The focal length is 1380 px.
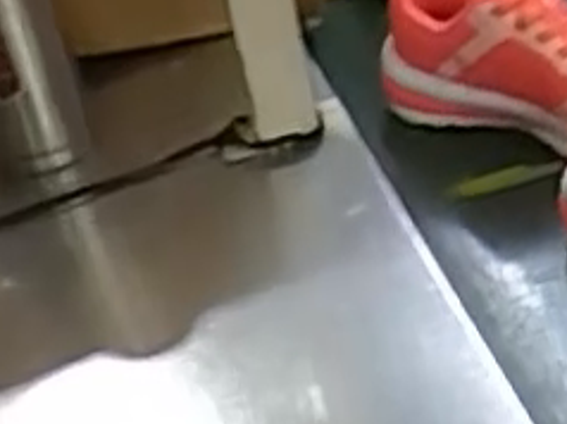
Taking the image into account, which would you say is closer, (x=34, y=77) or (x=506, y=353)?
(x=506, y=353)

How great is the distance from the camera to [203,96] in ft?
3.487

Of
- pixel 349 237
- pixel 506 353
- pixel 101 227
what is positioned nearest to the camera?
pixel 506 353

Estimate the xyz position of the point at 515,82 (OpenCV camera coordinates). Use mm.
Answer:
(156, -88, 922)

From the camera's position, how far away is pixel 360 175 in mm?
884

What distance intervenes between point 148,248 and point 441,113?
225 mm

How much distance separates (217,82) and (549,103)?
0.917 ft

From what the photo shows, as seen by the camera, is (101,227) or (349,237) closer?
(349,237)

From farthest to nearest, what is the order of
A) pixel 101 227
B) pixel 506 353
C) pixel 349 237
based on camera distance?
pixel 101 227 > pixel 349 237 > pixel 506 353

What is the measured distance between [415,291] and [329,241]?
107 mm

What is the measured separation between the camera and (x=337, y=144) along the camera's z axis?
931mm

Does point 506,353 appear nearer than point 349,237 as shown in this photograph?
Yes

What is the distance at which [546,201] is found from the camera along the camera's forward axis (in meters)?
0.909

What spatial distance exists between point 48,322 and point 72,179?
0.122 metres

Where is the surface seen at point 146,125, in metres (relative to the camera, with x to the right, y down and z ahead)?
(-0.103, -0.066, 1.065)

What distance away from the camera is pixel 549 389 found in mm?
751

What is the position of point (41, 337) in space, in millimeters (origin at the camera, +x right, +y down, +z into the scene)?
(-179, 93, 1054)

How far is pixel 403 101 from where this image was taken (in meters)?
0.990

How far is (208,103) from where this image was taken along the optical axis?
105.7 cm

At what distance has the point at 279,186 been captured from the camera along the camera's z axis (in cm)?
94.1

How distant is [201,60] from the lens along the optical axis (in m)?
1.089

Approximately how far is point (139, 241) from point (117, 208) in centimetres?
2.7

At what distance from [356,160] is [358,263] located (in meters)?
0.086
